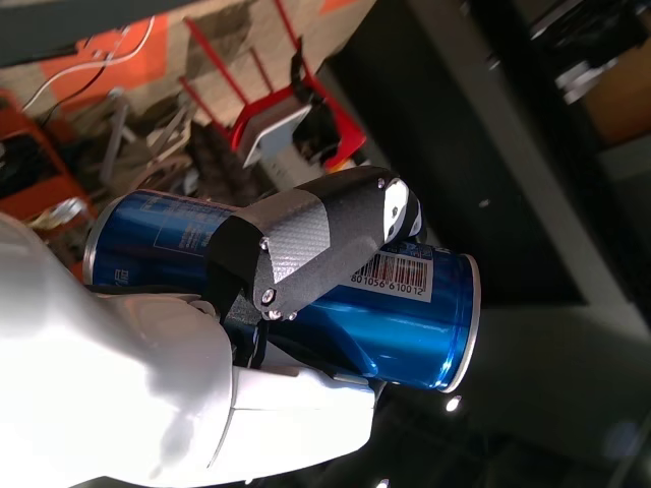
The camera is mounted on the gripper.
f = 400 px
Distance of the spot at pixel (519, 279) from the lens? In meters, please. ~2.876 m.
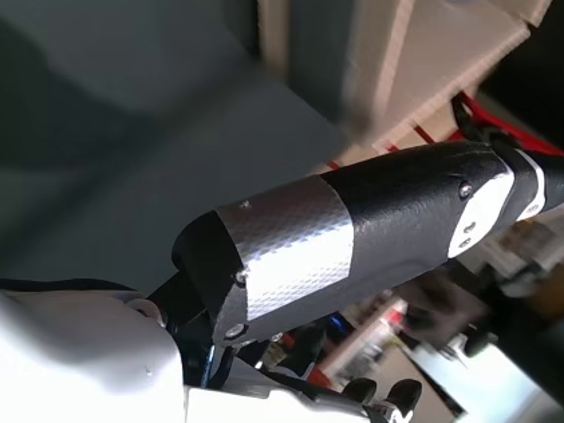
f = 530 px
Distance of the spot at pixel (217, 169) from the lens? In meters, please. ~0.408 m.
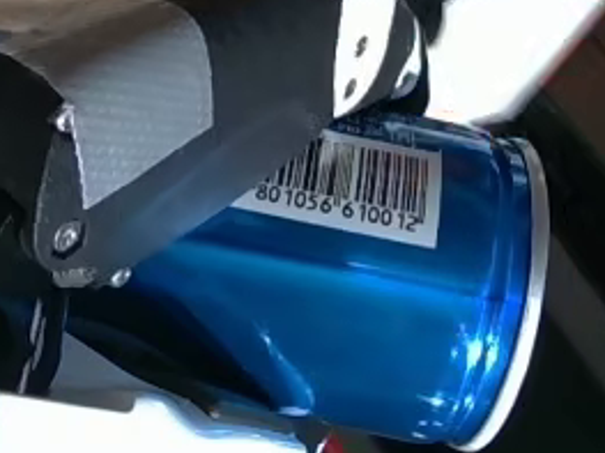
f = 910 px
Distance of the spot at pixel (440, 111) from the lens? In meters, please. ~0.524 m.
